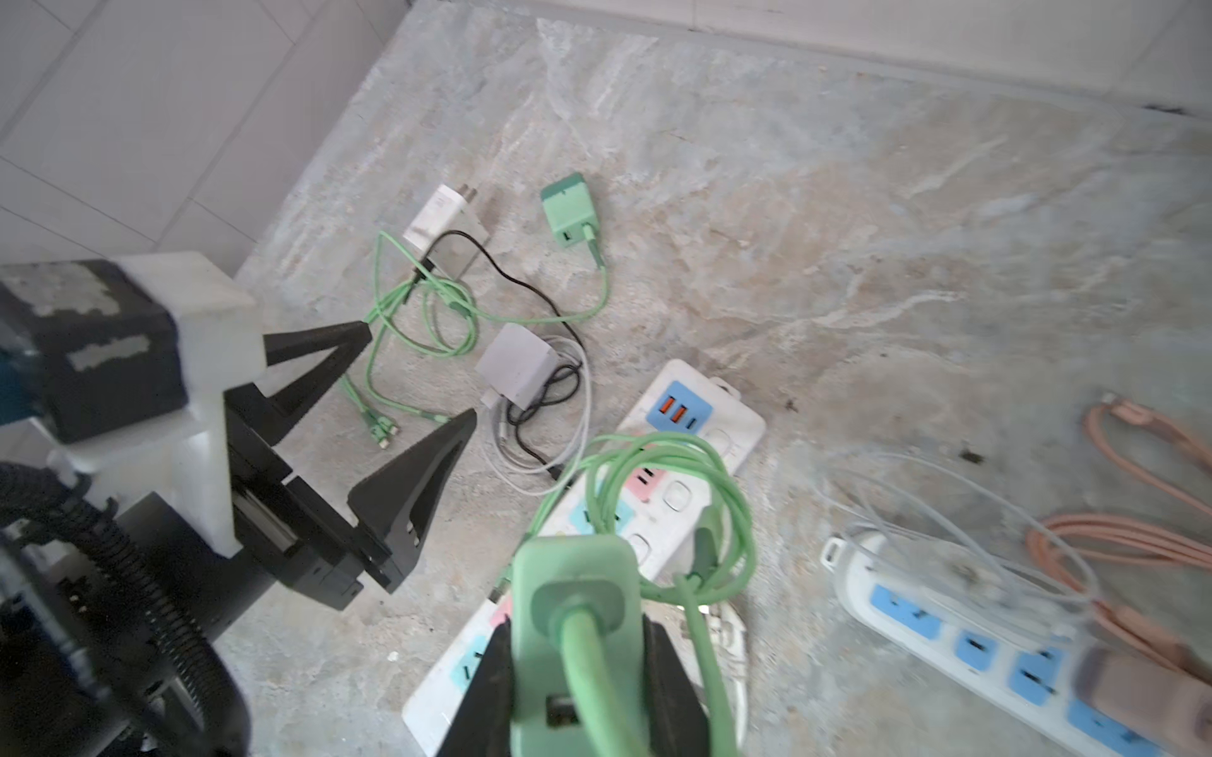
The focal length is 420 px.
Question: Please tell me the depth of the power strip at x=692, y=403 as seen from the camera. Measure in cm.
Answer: 29.1

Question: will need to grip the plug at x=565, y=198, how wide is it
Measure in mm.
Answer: 40

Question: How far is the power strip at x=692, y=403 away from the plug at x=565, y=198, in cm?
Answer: 20.5

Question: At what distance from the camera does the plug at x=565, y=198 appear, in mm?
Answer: 368

